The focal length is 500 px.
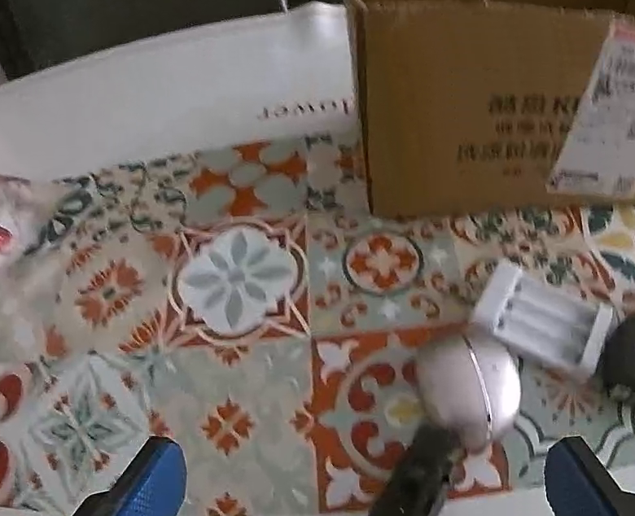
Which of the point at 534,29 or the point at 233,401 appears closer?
the point at 534,29

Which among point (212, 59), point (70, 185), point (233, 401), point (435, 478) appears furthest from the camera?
point (212, 59)

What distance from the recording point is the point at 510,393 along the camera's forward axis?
21.9 cm

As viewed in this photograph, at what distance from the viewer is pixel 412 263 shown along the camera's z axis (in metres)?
0.308

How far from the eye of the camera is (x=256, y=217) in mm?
351

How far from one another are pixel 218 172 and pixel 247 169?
24 mm

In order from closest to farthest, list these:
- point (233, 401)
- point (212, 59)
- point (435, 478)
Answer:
1. point (435, 478)
2. point (233, 401)
3. point (212, 59)

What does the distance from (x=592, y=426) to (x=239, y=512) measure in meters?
0.188

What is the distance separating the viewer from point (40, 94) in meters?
0.576

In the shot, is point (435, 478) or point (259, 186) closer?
point (435, 478)

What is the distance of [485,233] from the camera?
0.317 metres

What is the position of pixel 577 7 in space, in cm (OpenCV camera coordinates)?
(20.3, -21.0, 32.9)

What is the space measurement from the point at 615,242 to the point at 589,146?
7.5 centimetres

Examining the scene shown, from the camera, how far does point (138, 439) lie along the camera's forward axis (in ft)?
0.833

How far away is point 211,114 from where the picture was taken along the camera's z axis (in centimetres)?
45.7

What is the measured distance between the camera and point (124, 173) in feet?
1.360

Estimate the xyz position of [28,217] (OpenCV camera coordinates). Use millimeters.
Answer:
(-235, -38, 358)

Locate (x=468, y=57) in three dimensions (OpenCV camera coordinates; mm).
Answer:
(74, -104, 233)

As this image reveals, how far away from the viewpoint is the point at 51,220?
0.390 m

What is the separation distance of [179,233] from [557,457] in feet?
0.999

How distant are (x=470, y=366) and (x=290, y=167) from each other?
0.728ft

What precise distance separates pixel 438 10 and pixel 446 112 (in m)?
0.063

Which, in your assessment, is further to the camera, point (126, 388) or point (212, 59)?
point (212, 59)
